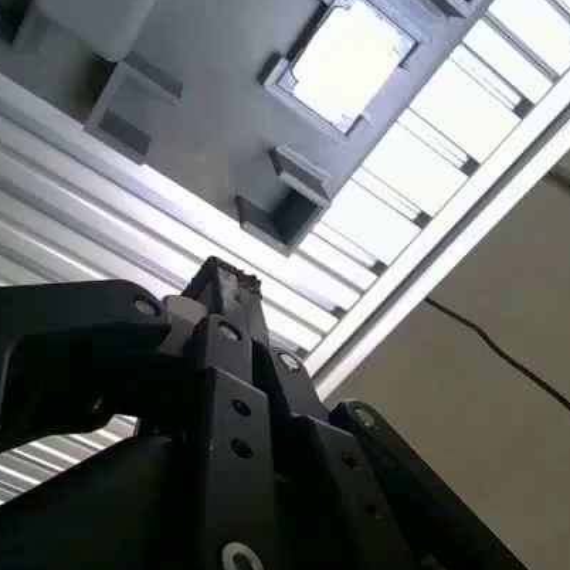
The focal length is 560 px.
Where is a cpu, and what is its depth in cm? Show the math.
Position in the image: (348, 60)
Endpoints: (312, 34), (380, 88)
Size in the image = √((380 − 312)² + (88 − 34)²) = 87 px
True size ≈ 4.4 cm
Distance from the camera = focal length × true size / size in the image = 560 × 4.4 / 87 = 28.3 cm
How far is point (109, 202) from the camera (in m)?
0.334
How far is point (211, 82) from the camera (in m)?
0.294
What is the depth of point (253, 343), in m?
0.129
